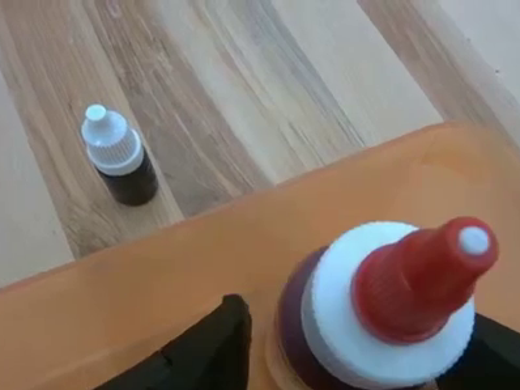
- how far from the red-topped food coloring bottle at <382, 314> are the gripper tips right now
I need it in inches.
- roughly 1.9 in
